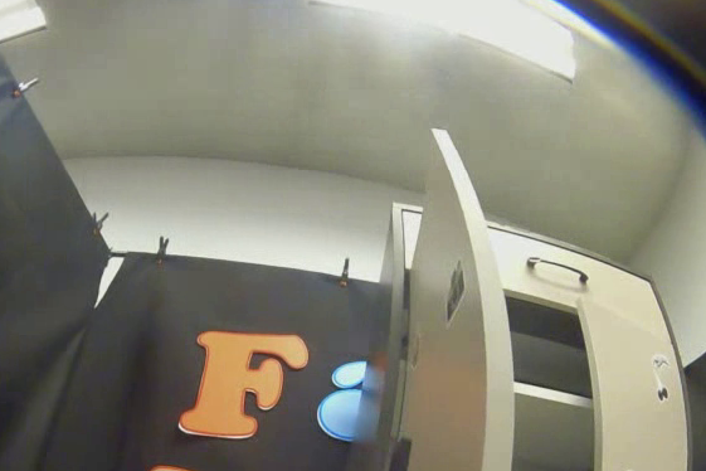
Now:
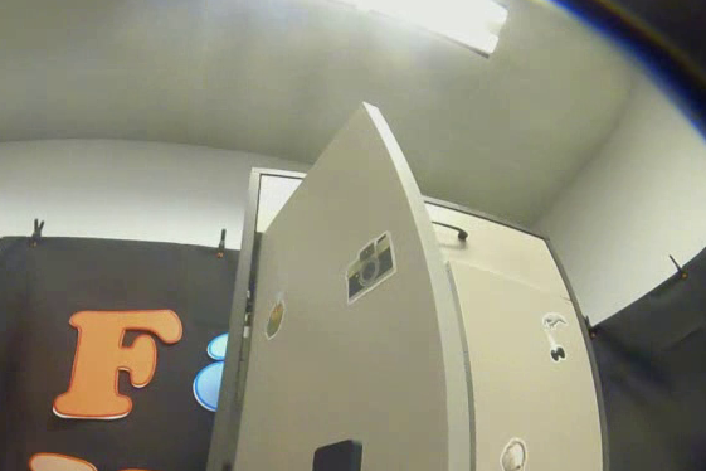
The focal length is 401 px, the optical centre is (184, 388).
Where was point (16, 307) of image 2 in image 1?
[142, 322]
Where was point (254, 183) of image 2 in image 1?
[397, 219]
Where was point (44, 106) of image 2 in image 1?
[156, 124]
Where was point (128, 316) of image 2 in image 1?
[256, 339]
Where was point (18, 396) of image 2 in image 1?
[141, 408]
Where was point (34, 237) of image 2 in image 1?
[159, 254]
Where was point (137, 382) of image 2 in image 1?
[263, 404]
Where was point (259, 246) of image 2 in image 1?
[408, 282]
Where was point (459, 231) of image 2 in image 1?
[580, 273]
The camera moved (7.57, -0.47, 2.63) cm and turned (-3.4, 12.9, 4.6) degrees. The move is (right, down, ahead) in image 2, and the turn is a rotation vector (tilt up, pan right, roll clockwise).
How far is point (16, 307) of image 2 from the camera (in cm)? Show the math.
Same point in image 1: (142, 322)
Lens distortion: too large to triangulate
Estimated depth ≈ 94.2 cm
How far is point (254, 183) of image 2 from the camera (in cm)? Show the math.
Same point in image 1: (397, 219)
Lens distortion: too large to triangulate
Estimated depth ≈ 49.2 cm
